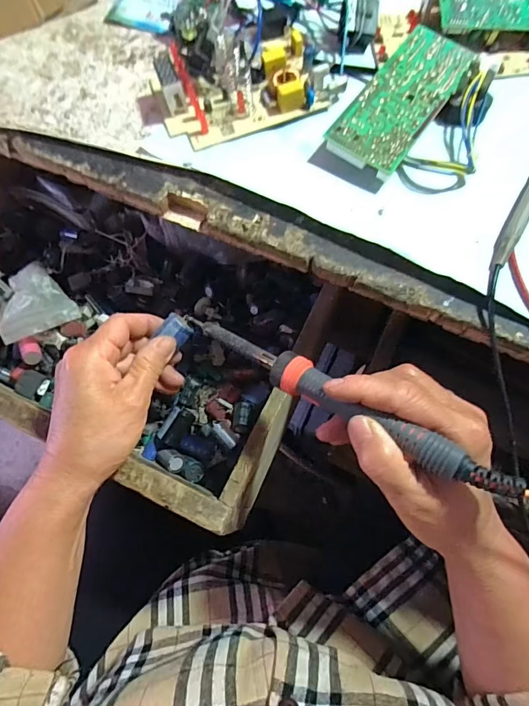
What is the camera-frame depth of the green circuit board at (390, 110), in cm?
31.2
